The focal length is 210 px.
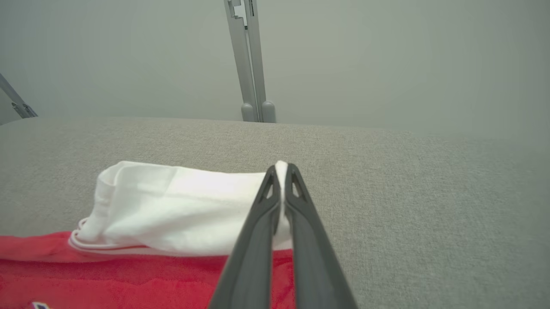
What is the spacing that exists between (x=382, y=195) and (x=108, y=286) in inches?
10.12

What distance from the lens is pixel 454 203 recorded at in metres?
0.207

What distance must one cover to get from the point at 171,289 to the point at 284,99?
56.8cm

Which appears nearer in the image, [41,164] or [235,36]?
[41,164]

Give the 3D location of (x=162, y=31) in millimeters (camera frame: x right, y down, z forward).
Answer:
(-299, -328, 558)

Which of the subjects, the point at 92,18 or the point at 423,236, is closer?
the point at 423,236

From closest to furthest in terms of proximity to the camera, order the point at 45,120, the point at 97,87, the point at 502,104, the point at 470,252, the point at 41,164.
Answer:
the point at 470,252 < the point at 41,164 < the point at 45,120 < the point at 502,104 < the point at 97,87

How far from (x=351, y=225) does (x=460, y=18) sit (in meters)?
0.536

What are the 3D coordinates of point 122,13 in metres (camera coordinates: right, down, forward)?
(-0.400, -0.374, 0.539)

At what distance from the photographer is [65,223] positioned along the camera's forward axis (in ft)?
0.687

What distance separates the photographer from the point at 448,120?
1.897 feet

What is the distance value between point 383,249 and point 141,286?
0.198 meters

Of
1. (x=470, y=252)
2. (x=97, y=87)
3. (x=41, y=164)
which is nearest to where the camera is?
(x=470, y=252)

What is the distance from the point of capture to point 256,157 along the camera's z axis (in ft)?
0.895

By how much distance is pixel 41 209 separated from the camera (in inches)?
8.88

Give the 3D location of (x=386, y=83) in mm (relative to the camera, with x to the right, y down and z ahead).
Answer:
(295, -187, 551)

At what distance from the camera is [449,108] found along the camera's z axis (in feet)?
1.829

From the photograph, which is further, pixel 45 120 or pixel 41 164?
pixel 45 120

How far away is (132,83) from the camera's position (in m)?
0.678

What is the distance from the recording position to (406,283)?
157mm

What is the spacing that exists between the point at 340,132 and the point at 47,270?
361 millimetres

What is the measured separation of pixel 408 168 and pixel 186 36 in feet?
1.964

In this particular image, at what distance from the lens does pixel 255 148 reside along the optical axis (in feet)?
0.958
